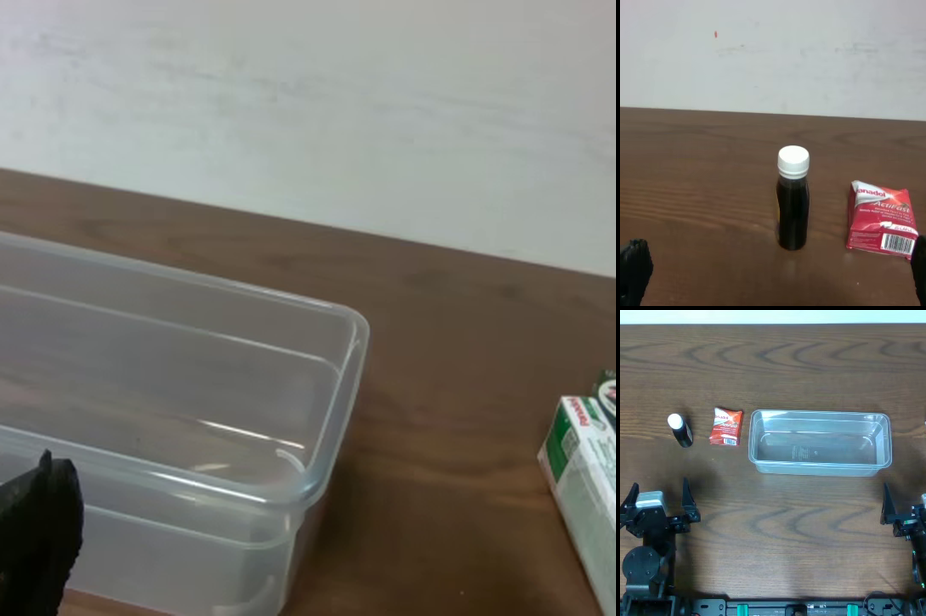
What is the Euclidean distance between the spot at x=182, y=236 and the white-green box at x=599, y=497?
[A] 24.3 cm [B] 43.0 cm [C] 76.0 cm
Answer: B
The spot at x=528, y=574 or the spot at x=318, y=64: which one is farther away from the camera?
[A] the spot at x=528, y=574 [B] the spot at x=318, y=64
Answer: B
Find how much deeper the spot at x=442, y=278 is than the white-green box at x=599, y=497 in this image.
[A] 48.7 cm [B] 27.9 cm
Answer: B
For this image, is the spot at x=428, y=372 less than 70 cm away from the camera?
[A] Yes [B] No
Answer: A
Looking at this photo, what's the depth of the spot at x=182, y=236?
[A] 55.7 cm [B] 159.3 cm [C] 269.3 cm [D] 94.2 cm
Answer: A
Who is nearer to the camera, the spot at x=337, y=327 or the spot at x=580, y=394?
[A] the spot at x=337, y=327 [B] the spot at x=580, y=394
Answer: A
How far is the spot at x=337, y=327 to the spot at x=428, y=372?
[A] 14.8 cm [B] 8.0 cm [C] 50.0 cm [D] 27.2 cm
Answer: A
